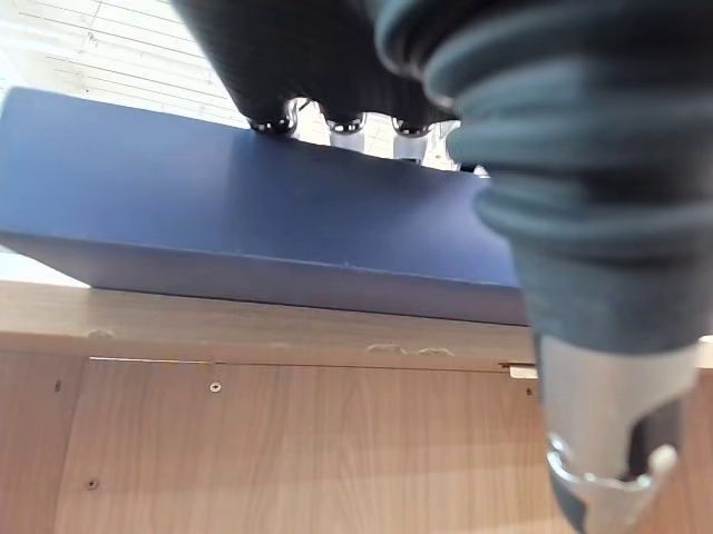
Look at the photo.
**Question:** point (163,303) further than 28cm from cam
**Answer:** nope

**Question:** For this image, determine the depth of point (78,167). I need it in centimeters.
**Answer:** 9.4cm

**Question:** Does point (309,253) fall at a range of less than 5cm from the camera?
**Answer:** nope

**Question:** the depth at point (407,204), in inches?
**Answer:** 4.5in

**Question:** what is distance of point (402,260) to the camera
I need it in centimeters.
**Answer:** 10.4cm

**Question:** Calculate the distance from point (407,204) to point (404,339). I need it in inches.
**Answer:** 2.4in

